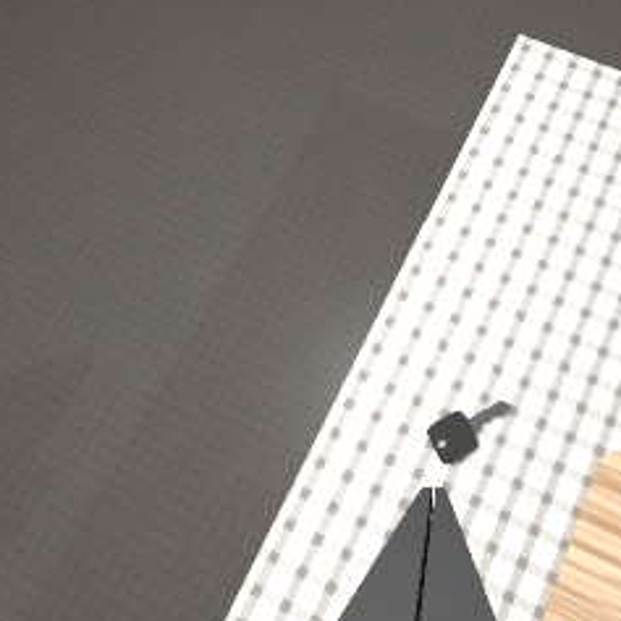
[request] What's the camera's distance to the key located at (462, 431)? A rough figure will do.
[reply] About 34cm.
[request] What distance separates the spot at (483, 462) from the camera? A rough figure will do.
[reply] About 34cm.
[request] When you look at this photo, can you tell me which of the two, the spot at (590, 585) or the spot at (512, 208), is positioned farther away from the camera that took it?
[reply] The spot at (512, 208).
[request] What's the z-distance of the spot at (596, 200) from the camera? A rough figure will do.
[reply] About 35cm.
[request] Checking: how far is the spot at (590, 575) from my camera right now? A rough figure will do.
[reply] About 32cm.
